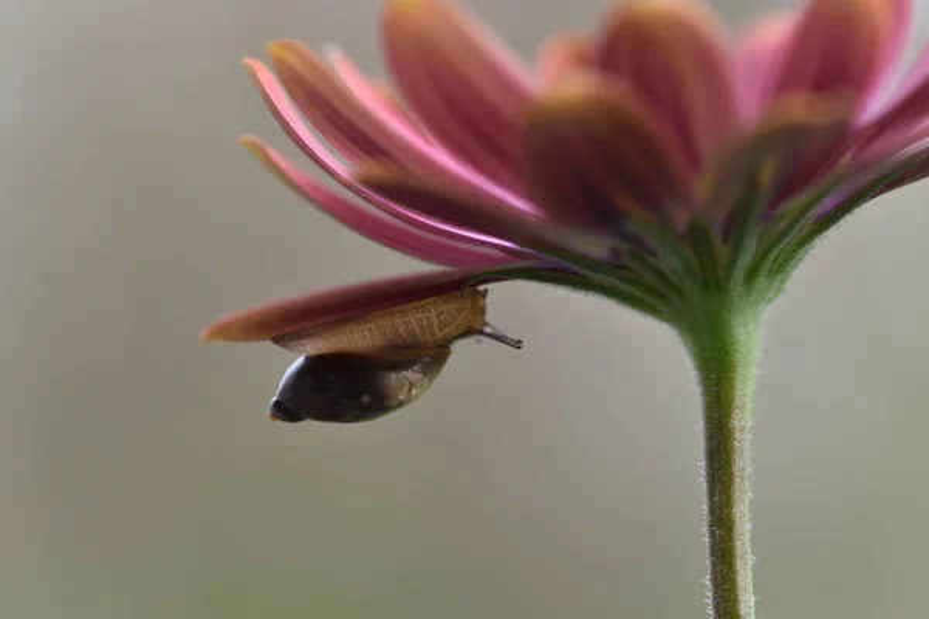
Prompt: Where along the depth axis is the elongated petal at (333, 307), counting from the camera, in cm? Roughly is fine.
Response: 9 cm

